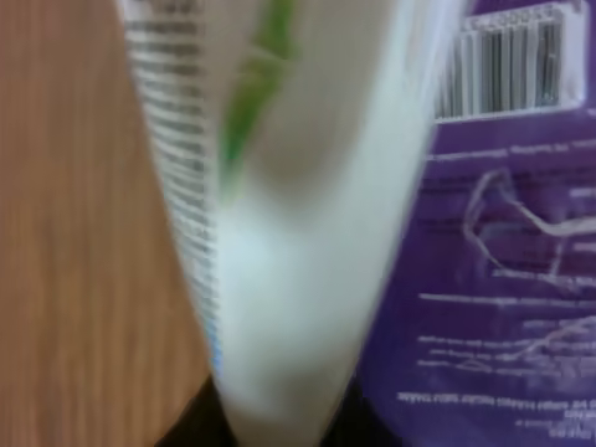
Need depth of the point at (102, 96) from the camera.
The estimated depth of the point at (102, 96) from the camera is 145 mm.

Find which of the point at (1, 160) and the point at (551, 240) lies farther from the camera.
In this photo, of the point at (1, 160) and the point at (551, 240), the more distant one is the point at (1, 160).

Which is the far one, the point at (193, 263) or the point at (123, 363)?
Of the two, the point at (193, 263) and the point at (123, 363), the farther is the point at (123, 363).

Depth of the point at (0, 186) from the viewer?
The distance between the lens and the point at (0, 186) is 161 mm.

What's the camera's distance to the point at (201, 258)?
Along the camera's viewing axis, the point at (201, 258) is 147 mm out.

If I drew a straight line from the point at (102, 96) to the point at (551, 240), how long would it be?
As the crow flies, the point at (102, 96) to the point at (551, 240) is 158 mm.

